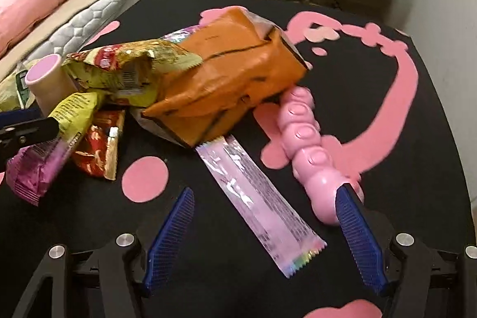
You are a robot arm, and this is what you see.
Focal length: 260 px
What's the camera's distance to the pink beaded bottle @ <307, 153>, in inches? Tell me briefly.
The pink beaded bottle @ <307, 153> lies at roughly 7.5 in from the camera.
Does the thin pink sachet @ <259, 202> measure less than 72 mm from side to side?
Yes.
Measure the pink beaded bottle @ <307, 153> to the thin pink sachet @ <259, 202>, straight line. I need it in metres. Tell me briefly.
The distance from the pink beaded bottle @ <307, 153> to the thin pink sachet @ <259, 202> is 0.052 m.
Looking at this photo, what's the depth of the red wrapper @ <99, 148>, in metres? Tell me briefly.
The depth of the red wrapper @ <99, 148> is 0.186 m.
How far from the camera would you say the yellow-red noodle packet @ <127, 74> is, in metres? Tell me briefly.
From the lens, the yellow-red noodle packet @ <127, 74> is about 0.185 m away.
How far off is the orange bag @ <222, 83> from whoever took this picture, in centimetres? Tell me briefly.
The distance between the lens and the orange bag @ <222, 83> is 19.0 cm.
